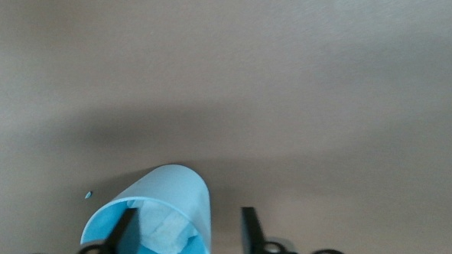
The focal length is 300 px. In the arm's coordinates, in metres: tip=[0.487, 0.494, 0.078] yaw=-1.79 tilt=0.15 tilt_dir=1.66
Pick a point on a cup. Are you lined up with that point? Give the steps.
Cup: pixel (173, 186)
Going straight down, the gripper lands at: (191, 216)
Offset right in the image ≈ -0.016 m
Offset up in the image ≈ 0.009 m
Image right, in the arm's axes = (cos(yaw), sin(yaw)) = (cos(-1.79), sin(-1.79)) = (-0.217, -0.976)
Image up, in the arm's axes = (-sin(yaw), cos(yaw)) = (0.976, -0.217)
Move = offset right × image right + offset up × image up = -0.016 × (-0.217, -0.976) + 0.009 × (0.976, -0.217) = (0.012, 0.014) m
New position = tip + move = (0.487, 0.494) + (0.012, 0.014) = (0.499, 0.508) m
Distance to move = √(0.012² + 0.014²) = 0.018 m
Lined up (within 0.02 m)? 0.018 < 0.02, so yes
